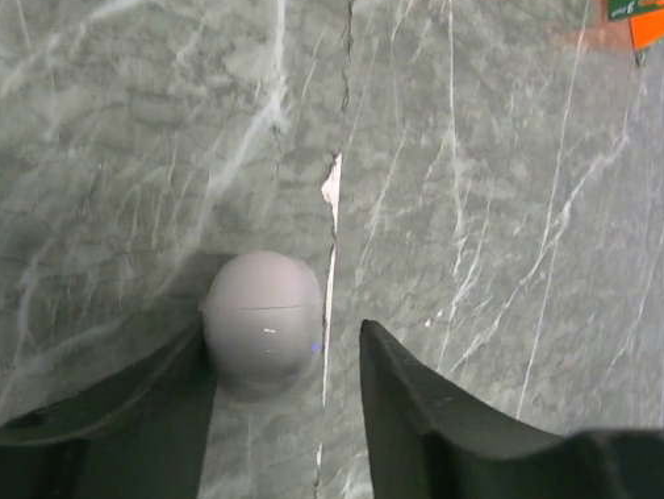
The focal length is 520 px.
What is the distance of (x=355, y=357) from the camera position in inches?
8.47

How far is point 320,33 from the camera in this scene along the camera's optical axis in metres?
0.19

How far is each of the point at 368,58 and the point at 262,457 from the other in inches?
6.33

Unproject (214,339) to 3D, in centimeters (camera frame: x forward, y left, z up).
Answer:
(13.5, 3.1, -2.4)

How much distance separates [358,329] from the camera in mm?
216

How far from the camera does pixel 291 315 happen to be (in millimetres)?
139

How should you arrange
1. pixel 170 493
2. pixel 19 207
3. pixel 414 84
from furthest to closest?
1. pixel 414 84
2. pixel 19 207
3. pixel 170 493

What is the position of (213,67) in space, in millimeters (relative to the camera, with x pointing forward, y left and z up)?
(162, 37, 57)

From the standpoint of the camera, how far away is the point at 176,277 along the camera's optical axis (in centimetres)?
15.5

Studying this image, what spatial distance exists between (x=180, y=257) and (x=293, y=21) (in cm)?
9.4

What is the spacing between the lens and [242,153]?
0.560 feet

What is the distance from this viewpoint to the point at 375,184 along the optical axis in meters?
0.22

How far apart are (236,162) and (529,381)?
261mm

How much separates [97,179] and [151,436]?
79mm

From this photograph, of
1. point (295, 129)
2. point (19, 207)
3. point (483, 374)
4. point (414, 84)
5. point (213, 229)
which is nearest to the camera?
point (19, 207)

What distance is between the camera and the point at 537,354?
0.34 meters

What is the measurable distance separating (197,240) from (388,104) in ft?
0.36

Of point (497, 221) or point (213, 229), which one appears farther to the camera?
point (497, 221)

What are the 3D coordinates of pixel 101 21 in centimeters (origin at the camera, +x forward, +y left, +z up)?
(13.7, 6.2, 6.1)

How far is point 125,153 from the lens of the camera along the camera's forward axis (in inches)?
5.60

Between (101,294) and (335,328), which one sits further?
(335,328)

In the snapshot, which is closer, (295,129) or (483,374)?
(295,129)
